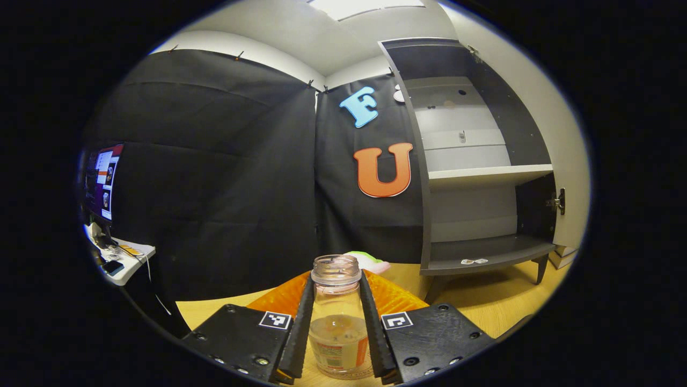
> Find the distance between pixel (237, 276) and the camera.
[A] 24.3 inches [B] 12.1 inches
A
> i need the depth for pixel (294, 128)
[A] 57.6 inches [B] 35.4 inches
B
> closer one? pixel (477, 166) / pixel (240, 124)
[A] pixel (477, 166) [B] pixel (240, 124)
A
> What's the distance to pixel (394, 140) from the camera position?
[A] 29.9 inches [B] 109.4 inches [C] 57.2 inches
A
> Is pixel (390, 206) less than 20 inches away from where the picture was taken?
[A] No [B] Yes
A
